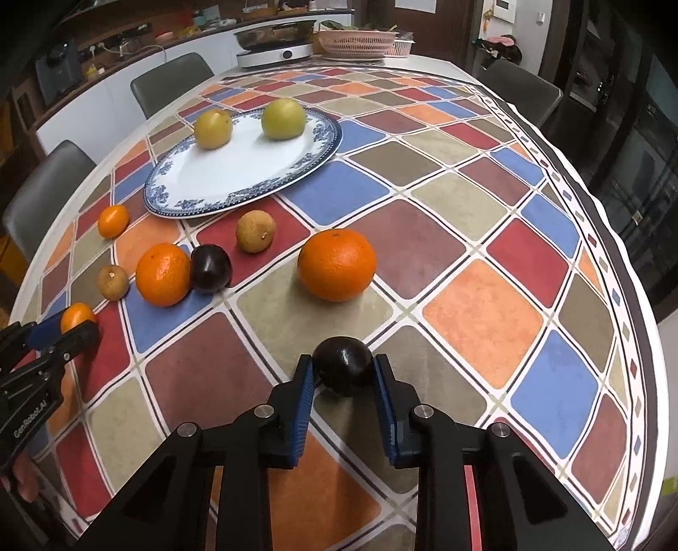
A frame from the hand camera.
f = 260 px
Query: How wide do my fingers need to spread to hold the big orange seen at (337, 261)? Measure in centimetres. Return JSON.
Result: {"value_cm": 4.0}
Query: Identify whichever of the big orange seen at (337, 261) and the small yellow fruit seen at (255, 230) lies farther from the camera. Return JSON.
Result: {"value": "small yellow fruit"}
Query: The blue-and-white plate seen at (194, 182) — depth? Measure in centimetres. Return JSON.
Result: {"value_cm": 20.9}
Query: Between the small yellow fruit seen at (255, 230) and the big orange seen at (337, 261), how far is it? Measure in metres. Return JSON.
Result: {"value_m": 0.062}
